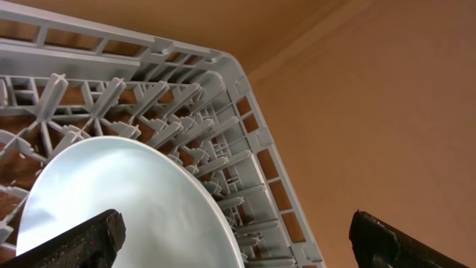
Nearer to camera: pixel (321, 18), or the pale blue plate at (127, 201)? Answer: the pale blue plate at (127, 201)
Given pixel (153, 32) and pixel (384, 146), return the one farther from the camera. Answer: pixel (384, 146)
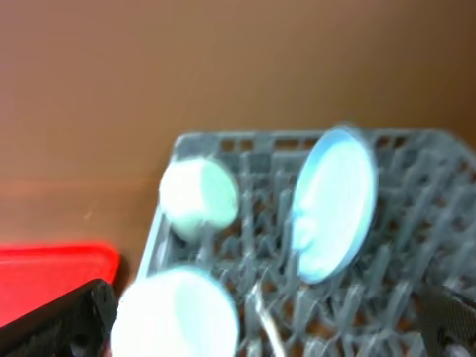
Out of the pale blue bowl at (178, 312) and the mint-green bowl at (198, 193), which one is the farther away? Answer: the mint-green bowl
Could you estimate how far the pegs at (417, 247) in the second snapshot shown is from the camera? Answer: 0.444 metres
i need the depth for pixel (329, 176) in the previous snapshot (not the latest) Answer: 0.495 metres
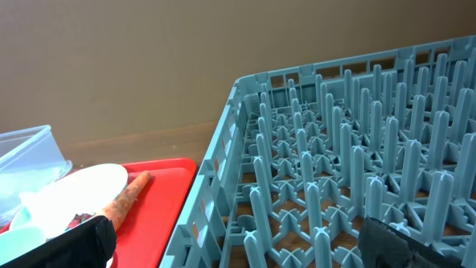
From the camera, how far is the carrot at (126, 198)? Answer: 0.398 metres
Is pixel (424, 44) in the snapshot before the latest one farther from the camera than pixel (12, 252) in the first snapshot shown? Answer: yes
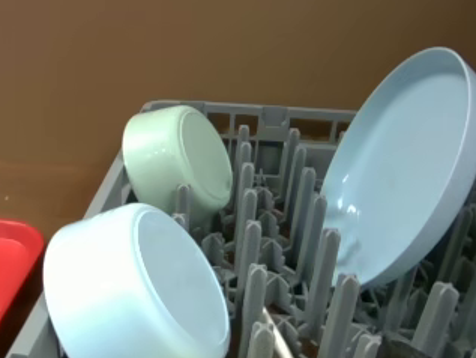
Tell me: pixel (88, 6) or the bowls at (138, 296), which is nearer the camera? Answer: the bowls at (138, 296)
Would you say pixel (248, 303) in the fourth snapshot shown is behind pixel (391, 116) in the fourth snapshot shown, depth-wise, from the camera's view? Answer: no
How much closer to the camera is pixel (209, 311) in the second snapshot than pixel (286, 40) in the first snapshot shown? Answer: 0.192 metres
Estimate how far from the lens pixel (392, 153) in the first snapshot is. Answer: 0.426 metres
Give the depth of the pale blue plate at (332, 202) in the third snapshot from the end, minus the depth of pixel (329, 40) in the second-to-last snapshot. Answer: -0.132 metres
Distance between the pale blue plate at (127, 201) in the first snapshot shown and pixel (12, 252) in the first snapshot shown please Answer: 0.127 metres
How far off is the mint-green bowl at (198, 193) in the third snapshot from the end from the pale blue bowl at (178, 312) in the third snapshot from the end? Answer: 0.161 metres
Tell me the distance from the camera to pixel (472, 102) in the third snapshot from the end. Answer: 0.558 metres
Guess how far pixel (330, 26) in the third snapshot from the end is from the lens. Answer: 0.482 metres
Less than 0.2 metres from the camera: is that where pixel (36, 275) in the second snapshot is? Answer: no
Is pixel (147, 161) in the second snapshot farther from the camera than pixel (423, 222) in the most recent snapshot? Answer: yes
